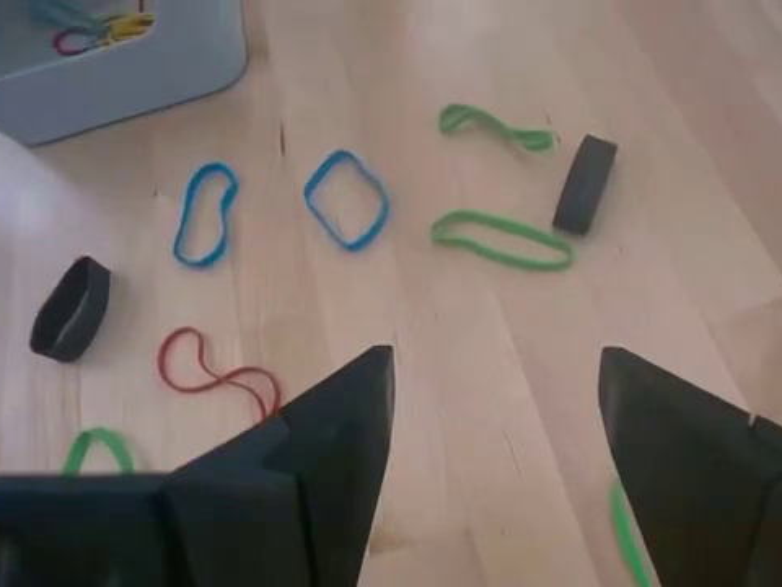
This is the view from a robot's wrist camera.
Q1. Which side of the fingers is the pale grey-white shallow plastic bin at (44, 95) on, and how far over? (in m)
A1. It's 0.265 m left.

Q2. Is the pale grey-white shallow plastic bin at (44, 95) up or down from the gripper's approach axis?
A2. Go up.

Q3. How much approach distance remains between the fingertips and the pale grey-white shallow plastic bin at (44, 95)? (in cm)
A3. That'd be 25.9 cm.

